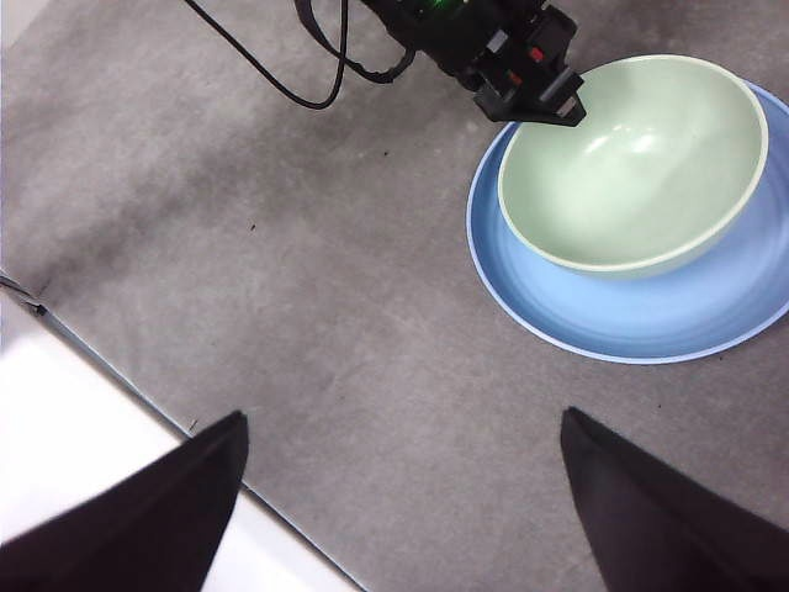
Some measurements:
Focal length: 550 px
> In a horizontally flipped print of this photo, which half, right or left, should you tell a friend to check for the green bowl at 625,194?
Left
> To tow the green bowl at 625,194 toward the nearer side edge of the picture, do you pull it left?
No
